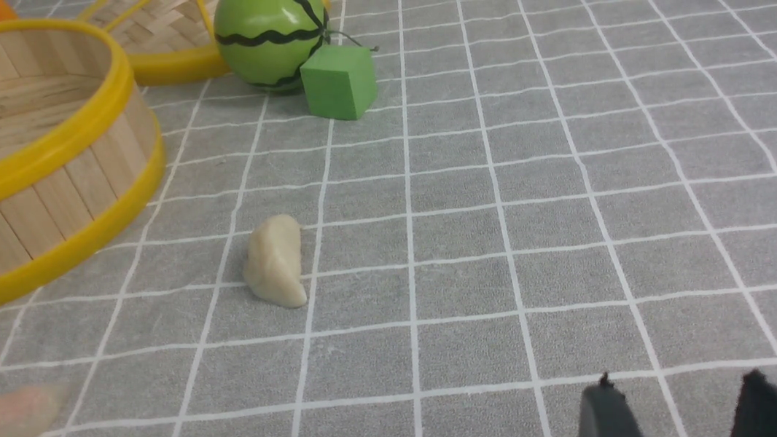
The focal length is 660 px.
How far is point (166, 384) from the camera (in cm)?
28.9
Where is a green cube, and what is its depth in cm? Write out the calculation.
Location: (340, 81)
Opposite edges: (302, 82), (376, 82)
Size in pixels = 376 − 302 = 74 px
Real size ≈ 4.8 cm
Distance = focal length × real size / size in pixels = 660 × 4.8 / 74 = 42.8 cm
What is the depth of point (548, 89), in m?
0.418
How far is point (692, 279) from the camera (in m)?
0.285
